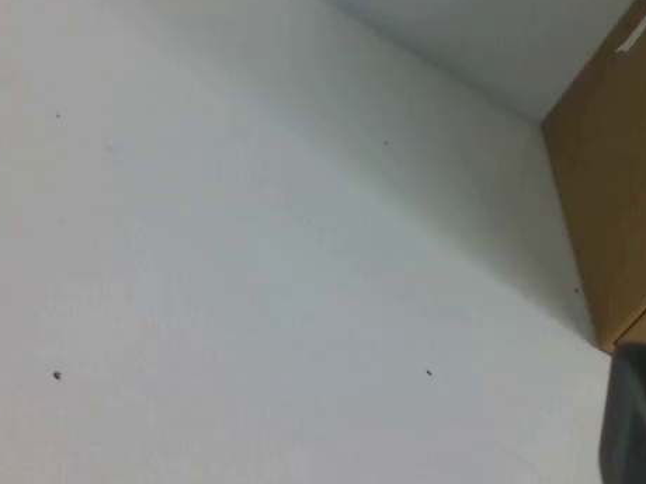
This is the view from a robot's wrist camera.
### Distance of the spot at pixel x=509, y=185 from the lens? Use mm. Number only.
560

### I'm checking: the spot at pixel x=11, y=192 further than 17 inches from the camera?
no

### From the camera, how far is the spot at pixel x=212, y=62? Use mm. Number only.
496

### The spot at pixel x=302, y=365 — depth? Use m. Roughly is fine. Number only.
0.31

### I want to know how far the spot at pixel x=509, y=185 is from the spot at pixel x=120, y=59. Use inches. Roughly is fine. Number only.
10

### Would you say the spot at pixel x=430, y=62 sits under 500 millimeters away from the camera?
no

